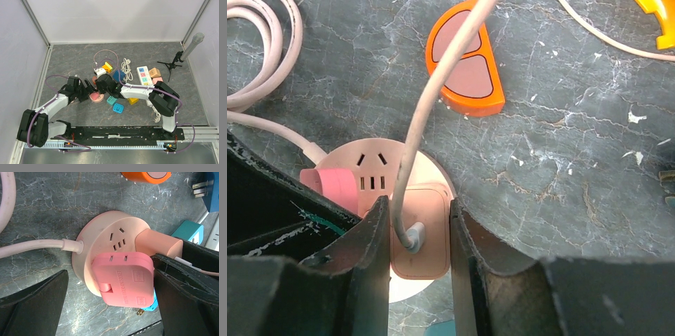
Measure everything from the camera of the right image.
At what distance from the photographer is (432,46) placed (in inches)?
6.93

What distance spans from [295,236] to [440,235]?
5.9 cm

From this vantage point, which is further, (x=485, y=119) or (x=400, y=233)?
(x=485, y=119)

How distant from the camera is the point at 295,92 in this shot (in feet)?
0.70

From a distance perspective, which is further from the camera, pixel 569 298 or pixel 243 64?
pixel 243 64

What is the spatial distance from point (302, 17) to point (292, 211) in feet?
0.57

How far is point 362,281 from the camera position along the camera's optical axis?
0.06 metres

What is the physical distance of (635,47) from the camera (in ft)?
0.66

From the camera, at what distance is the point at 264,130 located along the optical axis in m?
0.21

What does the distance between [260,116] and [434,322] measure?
0.641 ft

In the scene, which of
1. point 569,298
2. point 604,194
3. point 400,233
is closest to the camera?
point 569,298

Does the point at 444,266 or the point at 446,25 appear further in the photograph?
the point at 446,25

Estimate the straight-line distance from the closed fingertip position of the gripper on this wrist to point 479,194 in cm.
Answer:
6.5

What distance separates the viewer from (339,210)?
122mm

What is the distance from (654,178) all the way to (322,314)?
0.697 feet

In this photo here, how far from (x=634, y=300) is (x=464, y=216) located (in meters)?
0.08

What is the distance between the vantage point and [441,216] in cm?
13.5

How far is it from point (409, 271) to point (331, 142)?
0.403 feet

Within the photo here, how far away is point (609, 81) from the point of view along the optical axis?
0.661 feet

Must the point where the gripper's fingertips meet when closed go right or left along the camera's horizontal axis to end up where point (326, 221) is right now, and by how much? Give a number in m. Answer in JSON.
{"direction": "left", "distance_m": 0.036}

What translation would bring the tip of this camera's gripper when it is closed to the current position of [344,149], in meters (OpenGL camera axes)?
(-0.051, 0.029, -0.033)

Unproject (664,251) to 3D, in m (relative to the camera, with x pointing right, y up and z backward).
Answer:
(0.132, -0.052, -0.198)

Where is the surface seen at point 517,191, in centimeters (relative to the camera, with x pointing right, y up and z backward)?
(4.3, -1.5, -20.3)

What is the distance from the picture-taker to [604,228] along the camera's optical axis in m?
0.20

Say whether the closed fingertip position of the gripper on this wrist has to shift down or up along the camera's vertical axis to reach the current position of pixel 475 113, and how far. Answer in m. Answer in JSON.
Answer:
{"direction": "up", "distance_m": 0.052}

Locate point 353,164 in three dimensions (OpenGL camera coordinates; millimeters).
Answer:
(-60, 2, -180)

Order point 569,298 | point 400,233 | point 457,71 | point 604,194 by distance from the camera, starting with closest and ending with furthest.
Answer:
1. point 569,298
2. point 400,233
3. point 457,71
4. point 604,194
